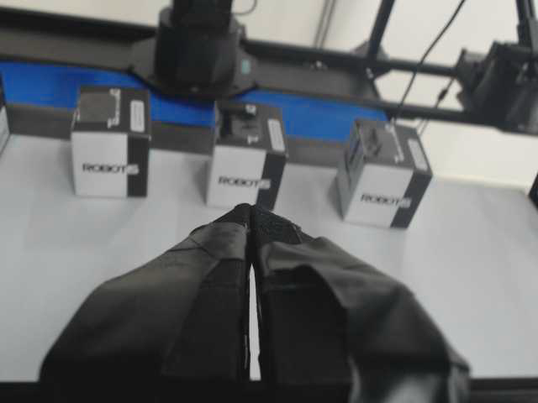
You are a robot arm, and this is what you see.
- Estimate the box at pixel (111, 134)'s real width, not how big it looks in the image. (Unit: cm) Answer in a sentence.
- The box at pixel (111, 134) measures 4.8cm across.
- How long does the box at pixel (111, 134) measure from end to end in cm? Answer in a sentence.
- From one end to the other, the box at pixel (111, 134) is roughly 7.6cm.
